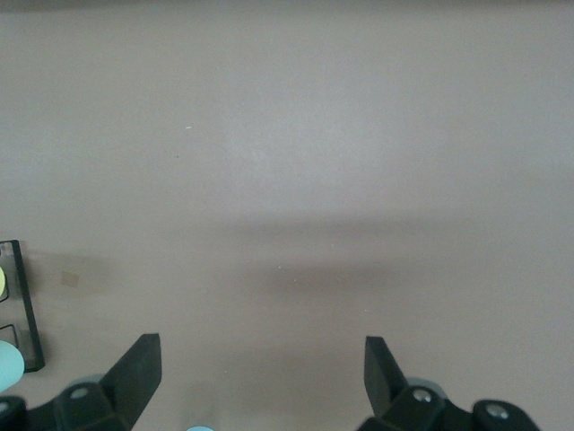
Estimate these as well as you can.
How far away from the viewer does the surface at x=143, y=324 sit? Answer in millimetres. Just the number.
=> 580
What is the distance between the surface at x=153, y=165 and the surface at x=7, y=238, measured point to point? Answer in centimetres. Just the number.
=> 28.2
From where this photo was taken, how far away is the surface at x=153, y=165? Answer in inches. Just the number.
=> 21.6
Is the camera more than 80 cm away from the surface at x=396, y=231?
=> no
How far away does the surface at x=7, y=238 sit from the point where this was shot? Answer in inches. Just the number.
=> 22.6
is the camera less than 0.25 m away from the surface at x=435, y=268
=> no
